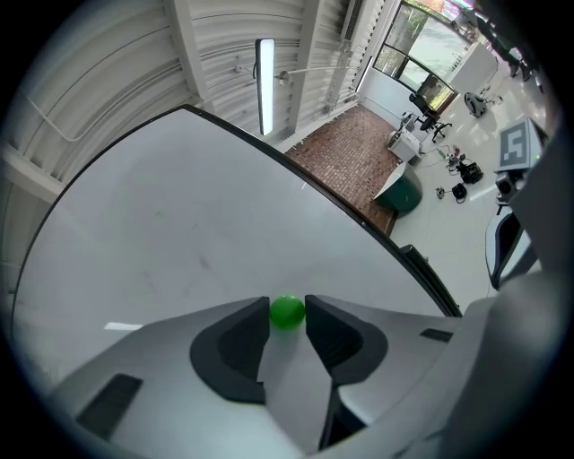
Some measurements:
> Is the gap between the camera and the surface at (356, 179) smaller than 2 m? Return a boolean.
False
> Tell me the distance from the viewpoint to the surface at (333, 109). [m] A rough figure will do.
Approximately 3.8 m
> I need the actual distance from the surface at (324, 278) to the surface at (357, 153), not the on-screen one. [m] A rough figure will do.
Approximately 4.1 m
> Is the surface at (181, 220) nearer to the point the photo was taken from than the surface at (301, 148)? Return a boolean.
True
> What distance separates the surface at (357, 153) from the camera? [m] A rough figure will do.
Approximately 3.2 m
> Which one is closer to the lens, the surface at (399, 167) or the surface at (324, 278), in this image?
The surface at (324, 278)
